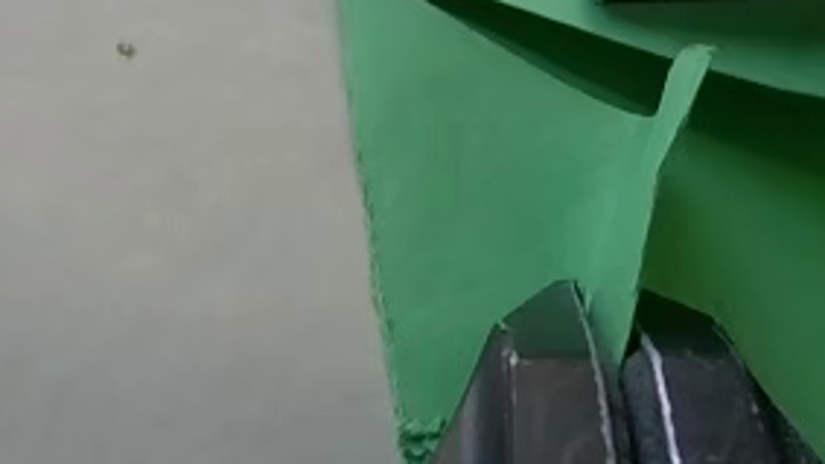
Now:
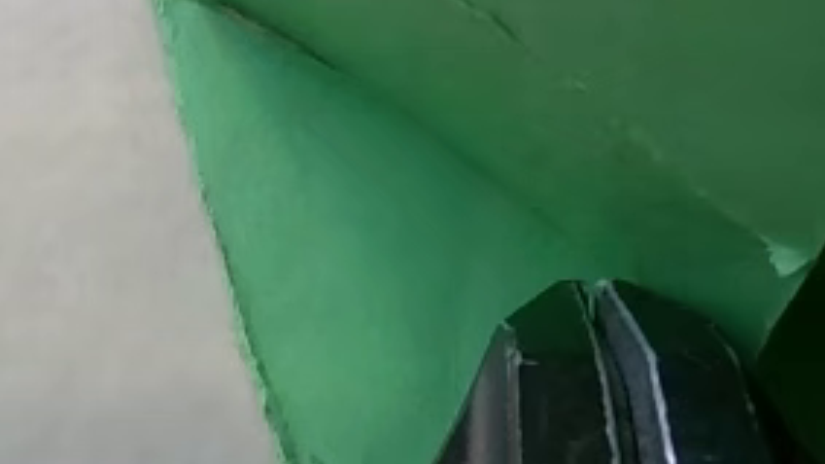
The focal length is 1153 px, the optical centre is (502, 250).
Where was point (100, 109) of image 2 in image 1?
[272, 35]
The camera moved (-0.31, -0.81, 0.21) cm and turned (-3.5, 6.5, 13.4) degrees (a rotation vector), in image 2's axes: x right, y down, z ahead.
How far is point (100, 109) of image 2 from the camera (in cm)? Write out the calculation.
Same point in image 1: (272, 35)
Lens distortion: small
Without the rotation = (272, 35) rotated by (3.5, -6.5, -13.4) degrees = (75, 31)
Shift in y = 31 - 109 = -78 px
Pixels from centre = 31 - 250 = -219 px
Depth = (focal length · move down - pixels from centre · move ahead) / shift = (1153 · (-0.81) - (-219) · 0.21) / (-78) = (-933.93 - (-45.99)) / (-78) = -887.94 / (-78) = 11.4 cm
